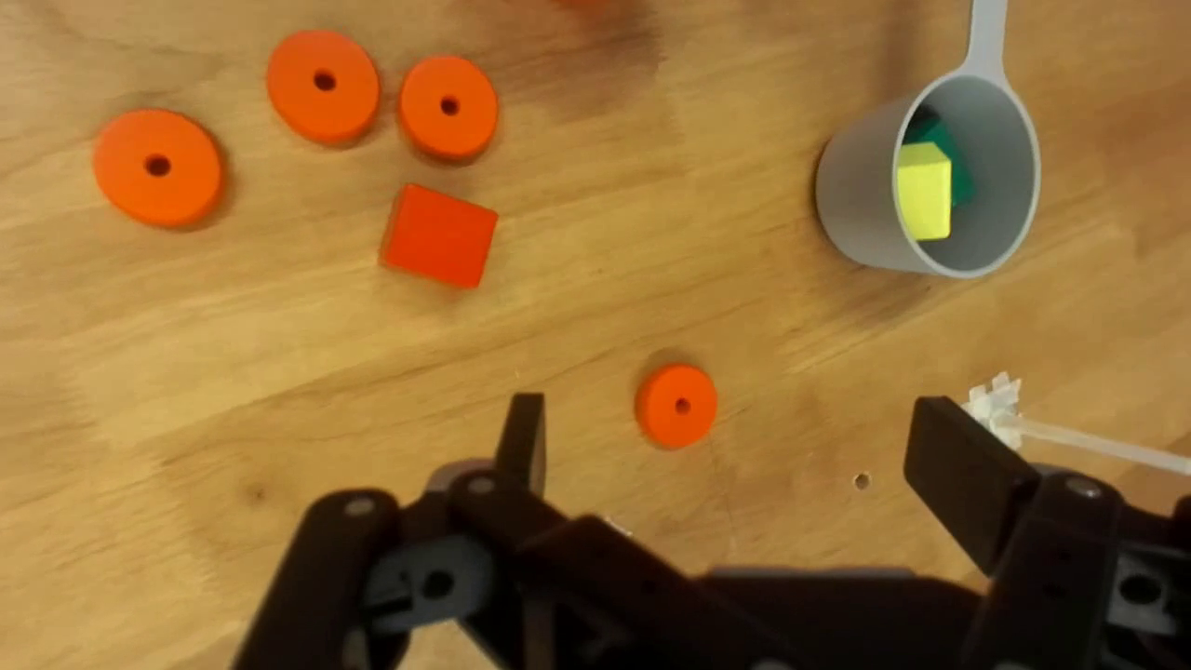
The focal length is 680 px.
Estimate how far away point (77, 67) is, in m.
0.216
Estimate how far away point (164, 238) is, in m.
0.229
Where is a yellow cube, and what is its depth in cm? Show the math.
Pixel: (924, 166)
Endpoints: (924, 142), (924, 240)
Size in pixels = 240 - 142 = 98 px
True size ≈ 4.2 cm
Depth = focal length × true size / size in pixels = 680 × 4.2 / 98 = 29.1 cm
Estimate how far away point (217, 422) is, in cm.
23.9
